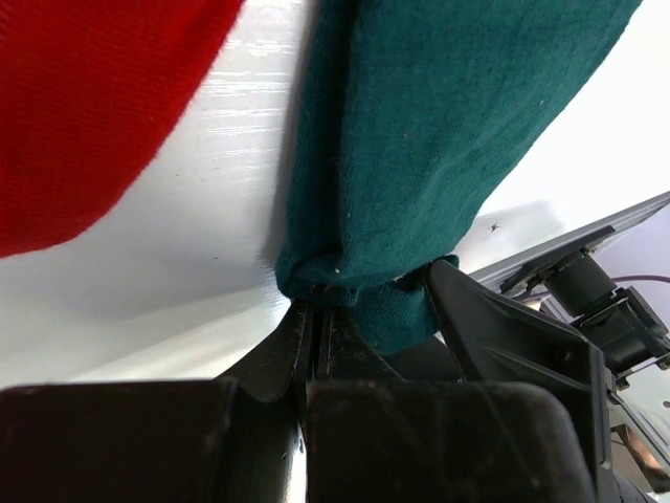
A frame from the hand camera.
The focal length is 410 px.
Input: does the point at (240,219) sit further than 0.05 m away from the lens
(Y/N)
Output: Y
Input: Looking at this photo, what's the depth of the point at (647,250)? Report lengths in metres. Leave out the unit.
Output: 0.682
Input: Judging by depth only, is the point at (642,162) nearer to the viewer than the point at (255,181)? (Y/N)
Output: N
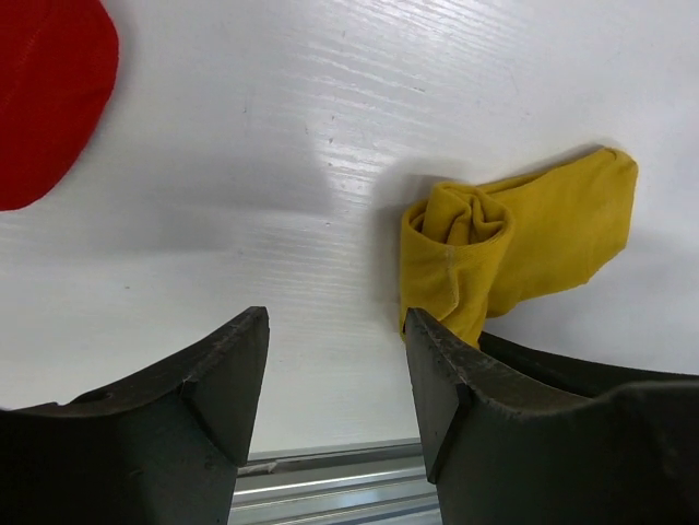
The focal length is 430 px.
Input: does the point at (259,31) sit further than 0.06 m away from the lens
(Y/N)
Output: Y
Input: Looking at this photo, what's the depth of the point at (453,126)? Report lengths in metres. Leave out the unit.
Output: 0.172
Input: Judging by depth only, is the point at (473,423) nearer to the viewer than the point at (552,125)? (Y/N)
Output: Y
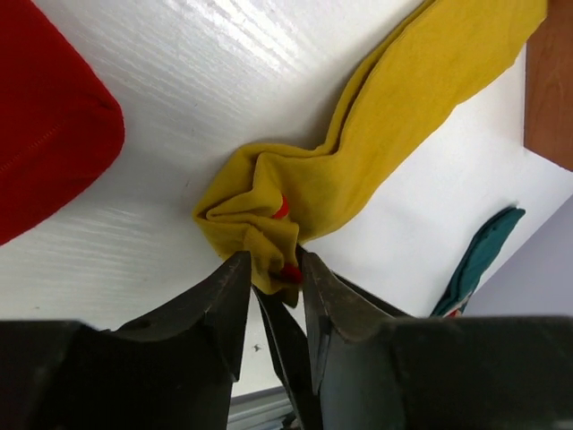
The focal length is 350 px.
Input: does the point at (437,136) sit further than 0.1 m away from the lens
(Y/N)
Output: Y
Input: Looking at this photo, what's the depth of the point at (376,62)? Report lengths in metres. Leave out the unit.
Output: 0.160
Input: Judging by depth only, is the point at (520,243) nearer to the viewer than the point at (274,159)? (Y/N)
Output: N
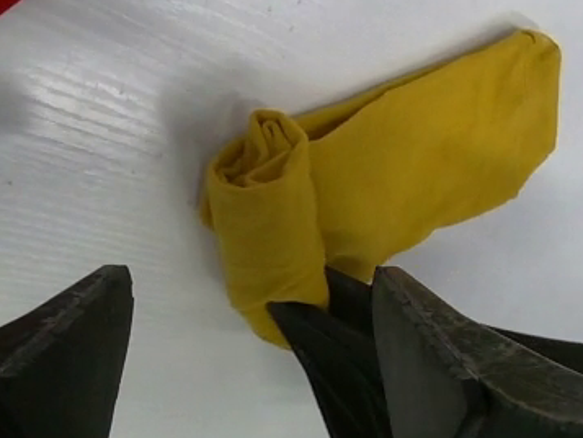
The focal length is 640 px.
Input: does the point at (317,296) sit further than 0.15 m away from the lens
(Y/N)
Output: Y
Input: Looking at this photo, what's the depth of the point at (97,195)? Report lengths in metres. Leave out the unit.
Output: 0.196
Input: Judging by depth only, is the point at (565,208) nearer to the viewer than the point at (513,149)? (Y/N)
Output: N
